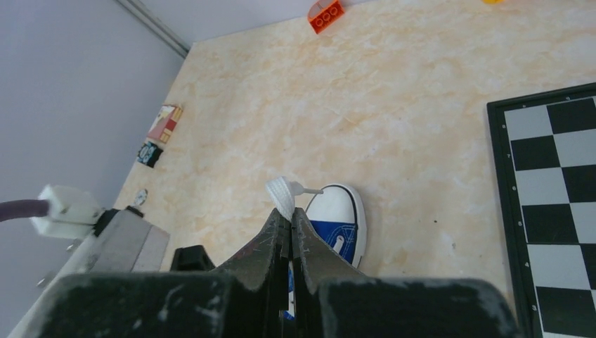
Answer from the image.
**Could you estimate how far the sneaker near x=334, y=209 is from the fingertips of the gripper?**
22.3cm.

